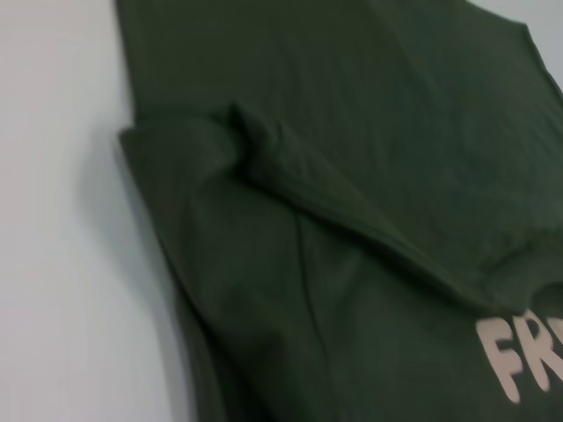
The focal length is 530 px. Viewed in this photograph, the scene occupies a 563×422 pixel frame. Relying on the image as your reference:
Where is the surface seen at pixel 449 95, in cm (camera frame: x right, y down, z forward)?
(13.9, -9.5, 43.1)

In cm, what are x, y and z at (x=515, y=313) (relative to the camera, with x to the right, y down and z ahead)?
(14.5, 6.0, 32.7)

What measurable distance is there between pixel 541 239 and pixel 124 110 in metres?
0.310

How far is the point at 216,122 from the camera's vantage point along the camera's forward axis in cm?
26.2

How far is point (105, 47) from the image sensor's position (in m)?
0.256

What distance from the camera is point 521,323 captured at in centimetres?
32.8

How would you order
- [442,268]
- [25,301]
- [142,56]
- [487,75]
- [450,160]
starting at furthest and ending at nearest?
[487,75], [450,160], [442,268], [142,56], [25,301]

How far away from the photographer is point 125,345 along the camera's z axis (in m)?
0.191

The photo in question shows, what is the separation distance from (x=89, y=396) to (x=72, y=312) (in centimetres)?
2.9

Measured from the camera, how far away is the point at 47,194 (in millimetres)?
202

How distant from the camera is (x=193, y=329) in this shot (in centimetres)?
20.6

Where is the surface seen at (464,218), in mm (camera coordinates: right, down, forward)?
(124, 3, 352)

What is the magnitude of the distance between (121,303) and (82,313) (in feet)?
0.049

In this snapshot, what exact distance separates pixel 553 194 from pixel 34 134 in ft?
1.308

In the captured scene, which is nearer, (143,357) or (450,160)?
(143,357)

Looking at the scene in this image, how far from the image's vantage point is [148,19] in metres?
0.279

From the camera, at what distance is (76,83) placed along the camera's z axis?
0.772 ft

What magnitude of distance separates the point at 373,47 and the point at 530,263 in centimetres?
19.0

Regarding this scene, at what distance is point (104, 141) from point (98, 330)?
83 mm

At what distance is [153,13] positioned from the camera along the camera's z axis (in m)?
0.284

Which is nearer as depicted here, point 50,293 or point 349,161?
point 50,293

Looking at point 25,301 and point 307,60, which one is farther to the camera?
point 307,60

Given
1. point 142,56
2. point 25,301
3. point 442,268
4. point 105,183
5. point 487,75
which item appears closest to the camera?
point 25,301
